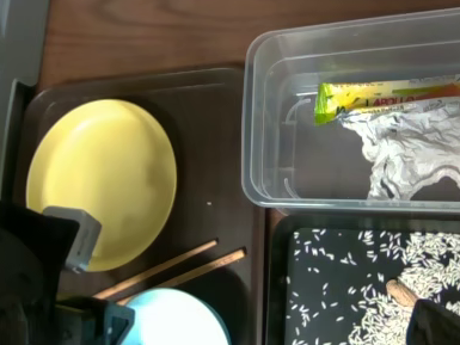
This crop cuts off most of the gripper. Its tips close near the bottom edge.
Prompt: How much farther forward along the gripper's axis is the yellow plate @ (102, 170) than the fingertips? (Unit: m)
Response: 0.33

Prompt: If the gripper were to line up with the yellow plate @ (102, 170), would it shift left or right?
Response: left

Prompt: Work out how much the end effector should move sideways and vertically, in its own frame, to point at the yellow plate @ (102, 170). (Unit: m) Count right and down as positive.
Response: [-0.12, 0.09]

